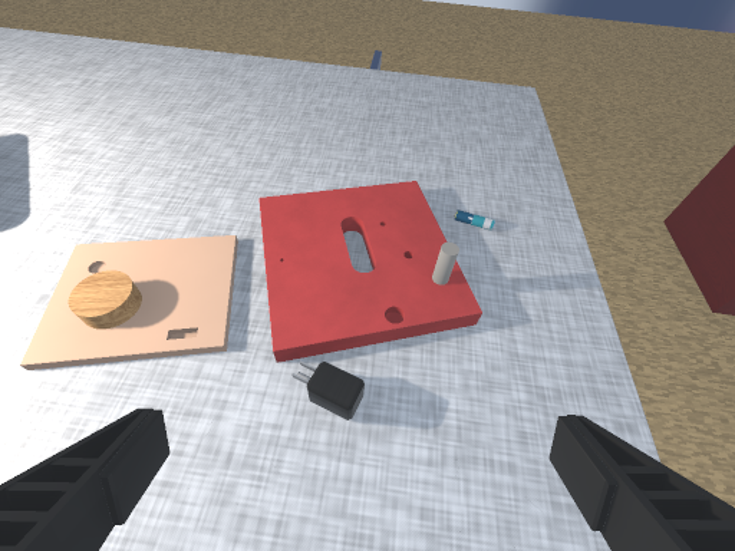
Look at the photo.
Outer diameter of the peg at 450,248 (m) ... 0.02
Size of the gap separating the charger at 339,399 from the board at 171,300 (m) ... 0.08
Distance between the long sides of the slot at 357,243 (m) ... 0.03
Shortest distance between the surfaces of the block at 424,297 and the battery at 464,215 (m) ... 0.03
